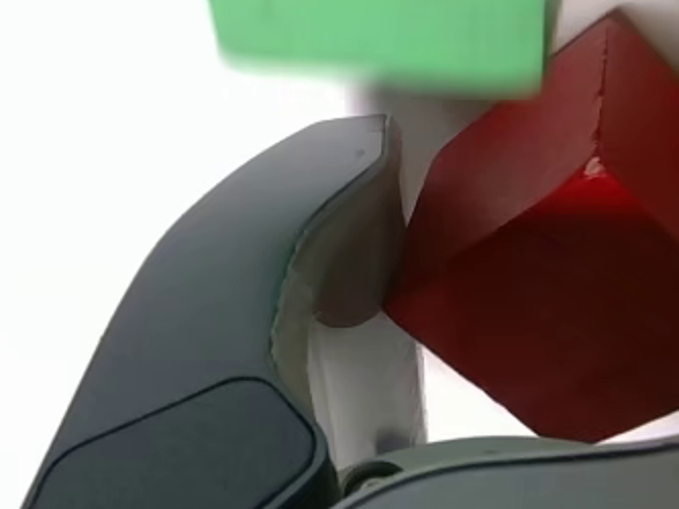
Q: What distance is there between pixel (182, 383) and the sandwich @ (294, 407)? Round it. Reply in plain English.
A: I can't find the sandwich in this picture.
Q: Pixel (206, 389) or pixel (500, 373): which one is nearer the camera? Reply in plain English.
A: Looking at pixel (206, 389) and pixel (500, 373), what sits nearer the lens is pixel (206, 389).
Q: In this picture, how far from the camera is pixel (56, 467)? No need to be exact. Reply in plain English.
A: In this image, the depth of pixel (56, 467) is roughly 74 millimetres.
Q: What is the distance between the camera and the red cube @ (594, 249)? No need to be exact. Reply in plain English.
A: The picture puts the red cube @ (594, 249) at a depth of 95 millimetres.
